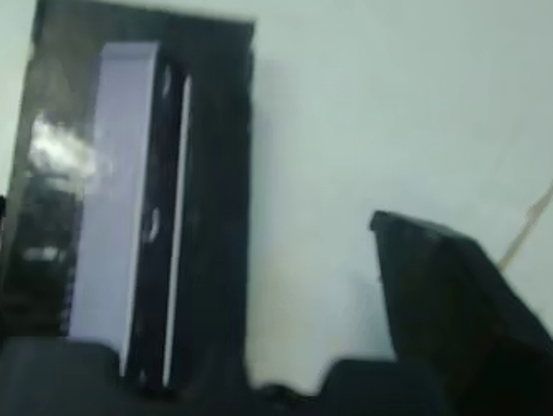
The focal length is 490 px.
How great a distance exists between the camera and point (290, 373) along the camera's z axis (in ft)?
0.441

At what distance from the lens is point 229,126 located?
12.1 cm

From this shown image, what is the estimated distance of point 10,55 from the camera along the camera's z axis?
13.8 cm

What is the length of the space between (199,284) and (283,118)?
0.230ft

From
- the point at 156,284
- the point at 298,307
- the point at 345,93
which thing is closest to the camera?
the point at 156,284

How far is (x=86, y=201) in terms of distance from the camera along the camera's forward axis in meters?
0.105

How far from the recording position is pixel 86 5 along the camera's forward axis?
0.396 feet

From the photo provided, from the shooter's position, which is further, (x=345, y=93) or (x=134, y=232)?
(x=345, y=93)

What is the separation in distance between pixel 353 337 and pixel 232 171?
61mm

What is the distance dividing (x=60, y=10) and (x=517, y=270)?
151 mm

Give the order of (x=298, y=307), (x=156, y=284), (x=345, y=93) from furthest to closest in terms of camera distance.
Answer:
(x=345, y=93) → (x=298, y=307) → (x=156, y=284)

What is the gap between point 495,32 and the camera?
0.624 ft

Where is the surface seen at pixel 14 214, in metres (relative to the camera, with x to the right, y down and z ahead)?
(-0.058, 0.001, 0.101)

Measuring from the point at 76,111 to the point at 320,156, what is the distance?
0.247 feet

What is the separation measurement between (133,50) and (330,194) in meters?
0.071

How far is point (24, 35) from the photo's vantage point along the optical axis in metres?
0.142

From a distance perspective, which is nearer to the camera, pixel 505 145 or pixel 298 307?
pixel 298 307

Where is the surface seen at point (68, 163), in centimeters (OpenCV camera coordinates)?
(-4.7, -1.1, 10.7)

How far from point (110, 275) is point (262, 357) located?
5.3 centimetres

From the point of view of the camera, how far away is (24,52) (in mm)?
140

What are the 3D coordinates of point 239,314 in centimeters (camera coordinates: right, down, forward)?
(-0.8, 2.4, 10.8)

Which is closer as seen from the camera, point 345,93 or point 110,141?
point 110,141

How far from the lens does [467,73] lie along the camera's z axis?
0.181 metres
